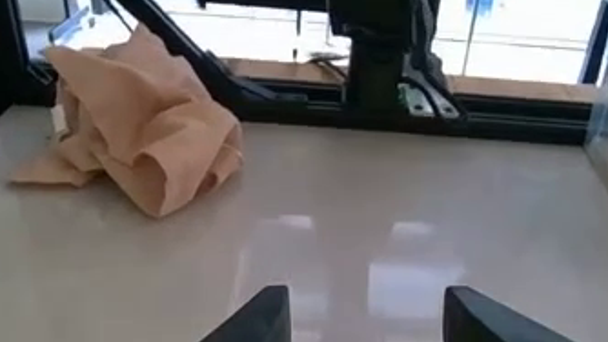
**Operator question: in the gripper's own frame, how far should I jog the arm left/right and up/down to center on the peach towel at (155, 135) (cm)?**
13.2 to the left and 4.6 down

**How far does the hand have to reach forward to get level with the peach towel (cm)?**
33.3

